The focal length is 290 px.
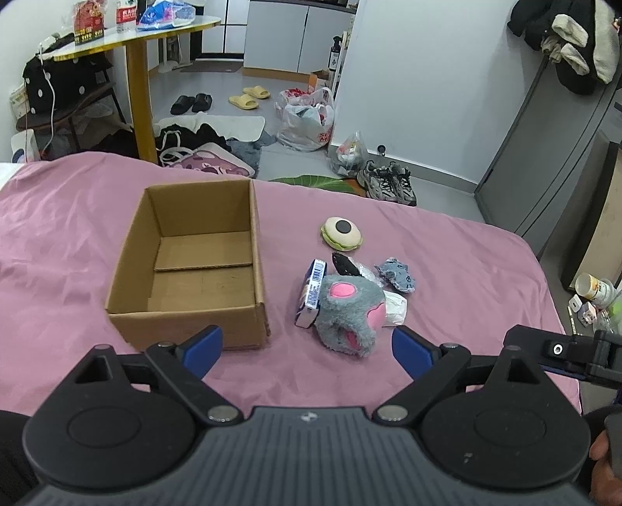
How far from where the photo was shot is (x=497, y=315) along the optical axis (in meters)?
0.381

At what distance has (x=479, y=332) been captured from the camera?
36.0 centimetres

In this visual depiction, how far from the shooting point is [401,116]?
1.225 metres

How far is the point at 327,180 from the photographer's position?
1.262 m

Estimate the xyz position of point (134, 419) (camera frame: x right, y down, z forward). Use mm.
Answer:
(-40, 37, 51)

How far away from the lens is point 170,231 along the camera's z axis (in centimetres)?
38.5

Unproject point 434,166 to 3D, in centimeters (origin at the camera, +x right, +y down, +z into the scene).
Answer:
(67.6, -50.3, 138.9)

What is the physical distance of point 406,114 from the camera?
3.975 ft

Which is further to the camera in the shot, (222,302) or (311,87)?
(311,87)

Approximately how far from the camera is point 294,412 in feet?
0.201

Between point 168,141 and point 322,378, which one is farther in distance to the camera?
point 168,141

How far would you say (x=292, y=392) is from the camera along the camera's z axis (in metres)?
0.280

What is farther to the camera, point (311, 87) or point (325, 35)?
point (325, 35)

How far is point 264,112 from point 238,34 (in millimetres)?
1416

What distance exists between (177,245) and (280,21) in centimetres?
224.5

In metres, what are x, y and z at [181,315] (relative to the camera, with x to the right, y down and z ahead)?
(-0.106, 0.047, 0.223)

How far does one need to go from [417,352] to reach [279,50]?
2488 mm

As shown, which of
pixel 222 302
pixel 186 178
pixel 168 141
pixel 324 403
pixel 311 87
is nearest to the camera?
pixel 324 403

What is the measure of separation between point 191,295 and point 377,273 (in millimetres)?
256

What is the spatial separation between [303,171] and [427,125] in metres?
0.667

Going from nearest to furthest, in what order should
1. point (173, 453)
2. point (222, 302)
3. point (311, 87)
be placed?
point (173, 453) < point (222, 302) < point (311, 87)

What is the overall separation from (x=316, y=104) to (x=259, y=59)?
1227mm

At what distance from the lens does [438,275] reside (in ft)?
1.381
